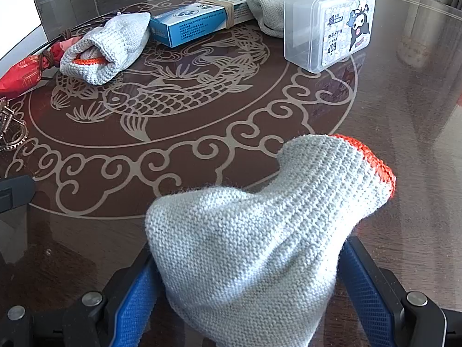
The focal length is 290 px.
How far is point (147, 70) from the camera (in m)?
0.217
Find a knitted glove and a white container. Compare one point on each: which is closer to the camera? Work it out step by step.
Knitted glove: at (246, 264), depth ~ 8.8 cm
White container: at (329, 19), depth ~ 17.5 cm
Compare the depths: 8.8 < 17.5
Closer to the camera: knitted glove
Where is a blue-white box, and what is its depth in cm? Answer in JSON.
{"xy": [185, 23], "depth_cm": 21.9}
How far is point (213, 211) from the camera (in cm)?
9.4
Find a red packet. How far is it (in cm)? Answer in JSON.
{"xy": [23, 76], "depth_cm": 19.4}
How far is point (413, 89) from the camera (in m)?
0.201
